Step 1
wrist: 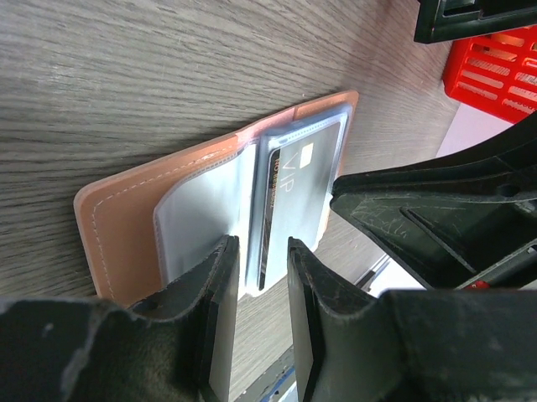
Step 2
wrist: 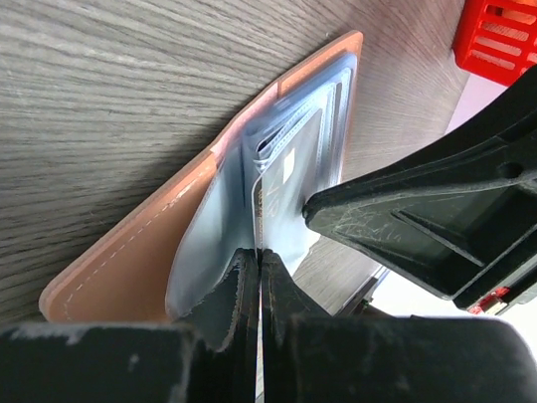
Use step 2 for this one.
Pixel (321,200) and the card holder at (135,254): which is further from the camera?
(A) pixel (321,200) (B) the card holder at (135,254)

A

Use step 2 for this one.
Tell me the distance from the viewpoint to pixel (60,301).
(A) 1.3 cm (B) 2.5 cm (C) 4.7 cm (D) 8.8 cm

D

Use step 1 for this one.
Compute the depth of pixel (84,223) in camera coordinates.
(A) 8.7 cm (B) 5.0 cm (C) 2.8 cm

A

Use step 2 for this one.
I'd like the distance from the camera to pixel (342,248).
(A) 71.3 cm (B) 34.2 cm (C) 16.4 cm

B

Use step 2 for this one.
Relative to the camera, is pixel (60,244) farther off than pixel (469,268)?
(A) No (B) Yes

A

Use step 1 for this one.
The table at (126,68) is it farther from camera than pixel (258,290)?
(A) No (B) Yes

A

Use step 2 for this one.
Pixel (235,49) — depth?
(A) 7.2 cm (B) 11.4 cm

B

